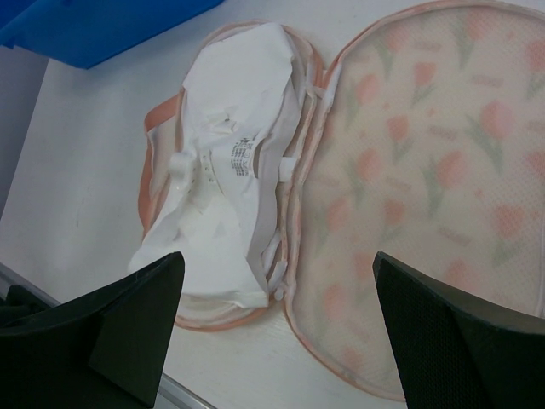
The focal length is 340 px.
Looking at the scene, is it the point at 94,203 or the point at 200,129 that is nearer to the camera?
the point at 200,129

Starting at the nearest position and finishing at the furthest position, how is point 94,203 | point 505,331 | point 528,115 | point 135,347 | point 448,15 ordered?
point 505,331 < point 135,347 < point 528,115 < point 448,15 < point 94,203

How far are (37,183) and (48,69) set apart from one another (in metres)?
0.238

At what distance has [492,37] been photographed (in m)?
0.251

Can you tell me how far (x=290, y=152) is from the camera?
0.305 m

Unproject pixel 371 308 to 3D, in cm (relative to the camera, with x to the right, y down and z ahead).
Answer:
(7.2, 7.7, 26.0)

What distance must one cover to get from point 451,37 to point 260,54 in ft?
0.534

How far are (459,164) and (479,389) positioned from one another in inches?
8.34

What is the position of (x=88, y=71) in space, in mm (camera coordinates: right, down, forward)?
(-326, -236, 564)

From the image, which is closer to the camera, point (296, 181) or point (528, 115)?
point (528, 115)

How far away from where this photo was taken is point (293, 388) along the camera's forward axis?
11.11 inches

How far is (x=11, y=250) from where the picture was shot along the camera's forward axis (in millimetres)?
588

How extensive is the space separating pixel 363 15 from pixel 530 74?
6.02 inches

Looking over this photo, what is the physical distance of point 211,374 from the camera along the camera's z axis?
1.070 feet

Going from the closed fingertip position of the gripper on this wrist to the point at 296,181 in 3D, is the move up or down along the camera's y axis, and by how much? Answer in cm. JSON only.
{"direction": "up", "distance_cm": 4.3}

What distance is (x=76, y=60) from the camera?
1.739 feet

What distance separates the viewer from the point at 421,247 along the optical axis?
0.251 meters

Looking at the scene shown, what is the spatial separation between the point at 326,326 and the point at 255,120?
186mm

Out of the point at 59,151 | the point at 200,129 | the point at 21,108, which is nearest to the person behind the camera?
the point at 200,129

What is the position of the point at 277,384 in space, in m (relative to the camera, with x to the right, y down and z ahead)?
(-0.002, 0.152, 0.290)

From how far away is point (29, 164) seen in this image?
0.612m

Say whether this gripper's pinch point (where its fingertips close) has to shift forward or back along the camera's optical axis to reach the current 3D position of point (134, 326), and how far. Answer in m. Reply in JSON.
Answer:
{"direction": "back", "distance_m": 0.050}

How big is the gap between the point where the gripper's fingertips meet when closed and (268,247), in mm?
137

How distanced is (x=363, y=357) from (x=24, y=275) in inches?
22.47

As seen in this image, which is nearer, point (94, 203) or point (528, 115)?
point (528, 115)

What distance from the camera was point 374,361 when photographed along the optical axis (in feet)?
0.828

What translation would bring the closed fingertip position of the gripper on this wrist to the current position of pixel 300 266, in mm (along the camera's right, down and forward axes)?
(20, 32, 149)
